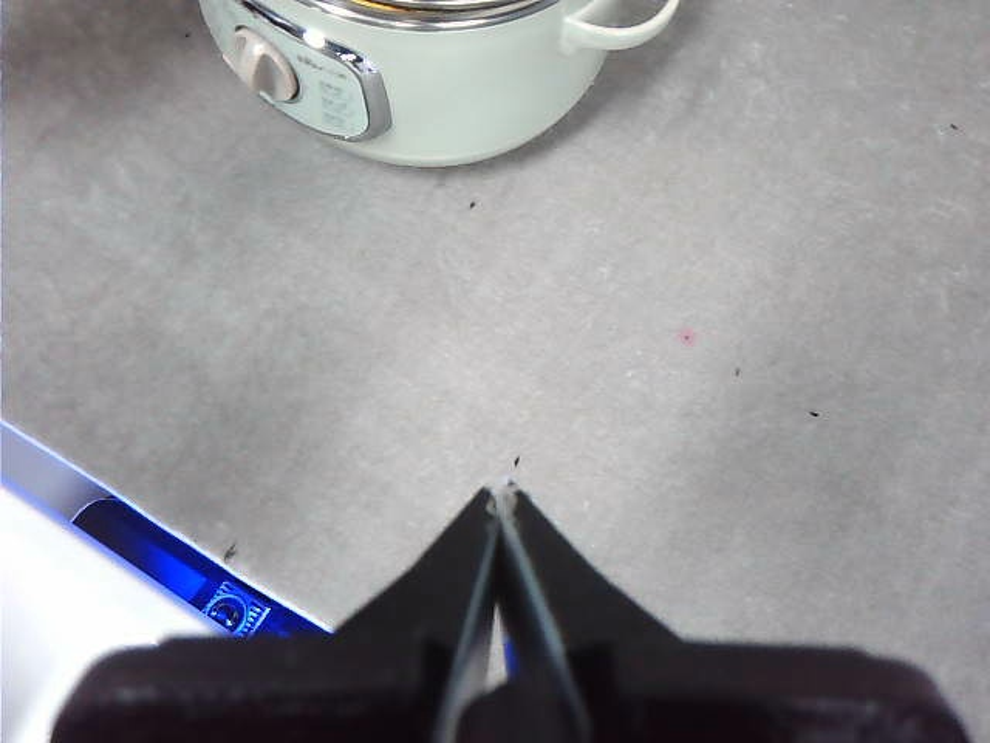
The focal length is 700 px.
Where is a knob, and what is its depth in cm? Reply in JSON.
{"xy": [256, 58], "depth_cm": 34.4}
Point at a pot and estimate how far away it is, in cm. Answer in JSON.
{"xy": [407, 81], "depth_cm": 34.7}
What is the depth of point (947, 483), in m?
0.43
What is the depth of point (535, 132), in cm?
42.6
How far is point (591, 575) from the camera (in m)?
0.10
